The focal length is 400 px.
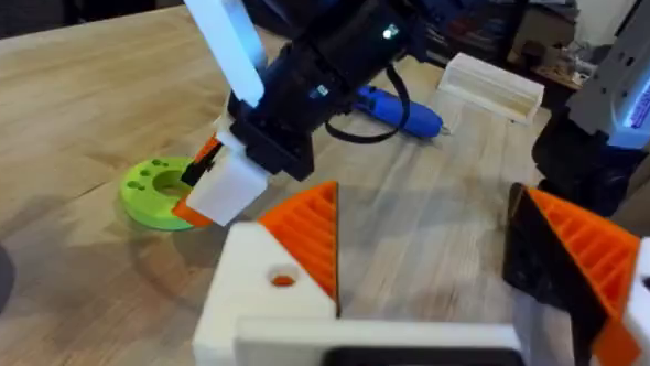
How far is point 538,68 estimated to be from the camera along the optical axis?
1579 mm

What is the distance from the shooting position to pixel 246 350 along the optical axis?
0.09 m

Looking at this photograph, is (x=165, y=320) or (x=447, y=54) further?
(x=447, y=54)

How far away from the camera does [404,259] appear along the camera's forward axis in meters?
0.40

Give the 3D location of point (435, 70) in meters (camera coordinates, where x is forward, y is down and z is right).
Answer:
(0.882, -0.250, 0.245)

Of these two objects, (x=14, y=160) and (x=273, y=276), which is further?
(x=14, y=160)

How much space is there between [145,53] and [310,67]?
18.03 inches

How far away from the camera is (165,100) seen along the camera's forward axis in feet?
1.72

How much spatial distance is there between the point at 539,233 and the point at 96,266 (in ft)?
1.02

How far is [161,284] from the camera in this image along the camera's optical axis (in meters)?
0.31

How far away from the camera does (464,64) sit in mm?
784

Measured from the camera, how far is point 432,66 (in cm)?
89.6

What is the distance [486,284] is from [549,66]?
151.1cm

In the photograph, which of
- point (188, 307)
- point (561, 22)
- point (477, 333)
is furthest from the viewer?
point (561, 22)

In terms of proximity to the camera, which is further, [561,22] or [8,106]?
[561,22]

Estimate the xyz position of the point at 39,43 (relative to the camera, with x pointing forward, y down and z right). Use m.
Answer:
(0.569, -0.195, -0.400)

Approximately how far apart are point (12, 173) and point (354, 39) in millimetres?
334

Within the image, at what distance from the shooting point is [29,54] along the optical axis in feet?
1.77

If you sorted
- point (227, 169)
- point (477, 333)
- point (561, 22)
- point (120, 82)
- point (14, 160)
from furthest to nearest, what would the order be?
point (561, 22) → point (120, 82) → point (14, 160) → point (227, 169) → point (477, 333)

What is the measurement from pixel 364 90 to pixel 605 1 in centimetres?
190.5

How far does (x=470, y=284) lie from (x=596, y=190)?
0.476 feet

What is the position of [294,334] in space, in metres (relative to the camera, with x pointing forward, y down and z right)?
(0.089, 0.033, -0.007)

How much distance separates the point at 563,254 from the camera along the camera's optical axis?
129 mm
